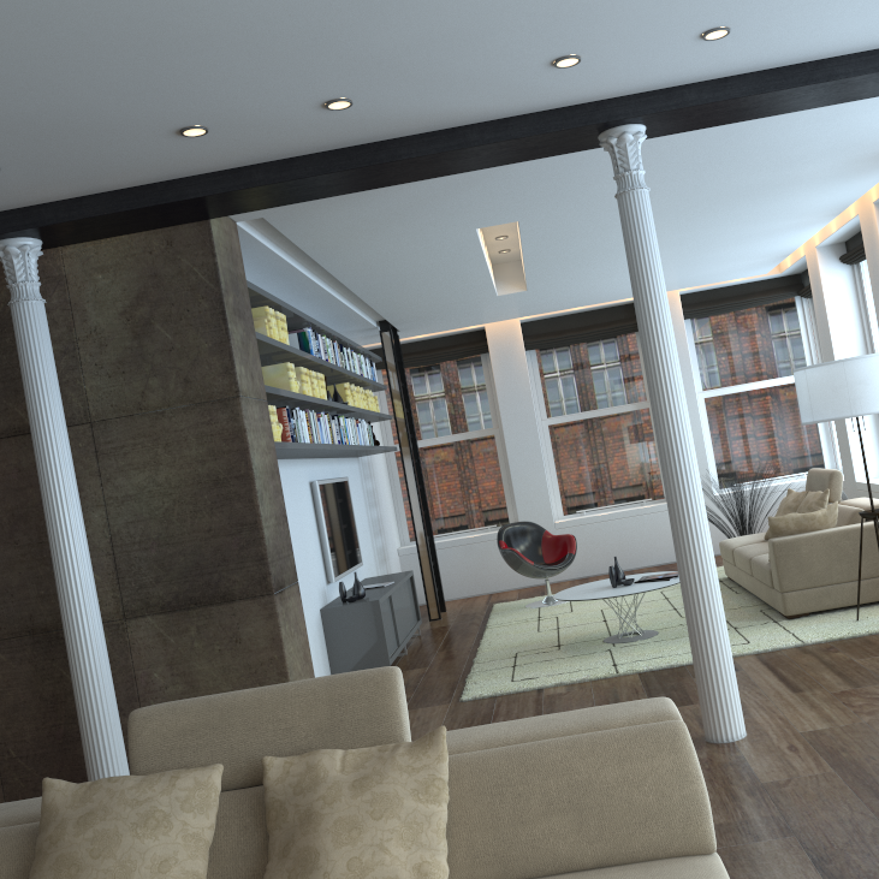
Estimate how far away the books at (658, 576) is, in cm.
787.6
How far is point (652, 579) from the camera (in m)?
7.851
